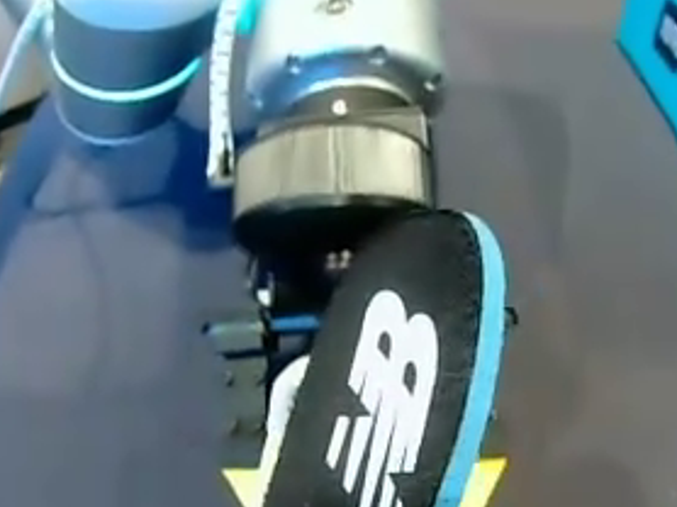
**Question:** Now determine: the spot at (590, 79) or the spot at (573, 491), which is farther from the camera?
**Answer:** the spot at (590, 79)

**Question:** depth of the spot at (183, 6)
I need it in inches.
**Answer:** 9.0 inches

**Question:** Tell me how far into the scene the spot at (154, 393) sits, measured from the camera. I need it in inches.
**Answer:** 11.1 inches

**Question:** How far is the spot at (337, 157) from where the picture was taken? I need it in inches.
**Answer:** 5.9 inches

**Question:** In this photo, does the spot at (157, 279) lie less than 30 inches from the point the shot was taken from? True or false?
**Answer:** true

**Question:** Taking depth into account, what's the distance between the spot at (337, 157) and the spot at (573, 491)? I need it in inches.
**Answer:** 7.7 inches

